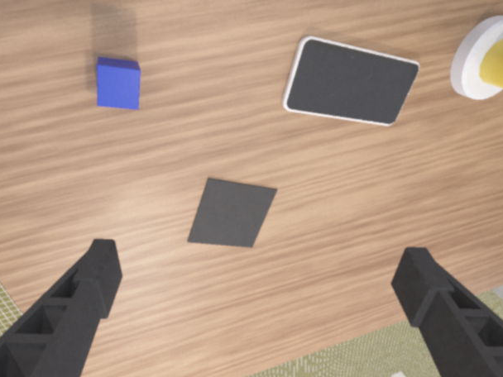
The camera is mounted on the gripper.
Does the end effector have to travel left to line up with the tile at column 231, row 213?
yes
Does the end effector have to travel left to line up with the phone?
no
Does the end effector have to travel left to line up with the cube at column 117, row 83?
yes
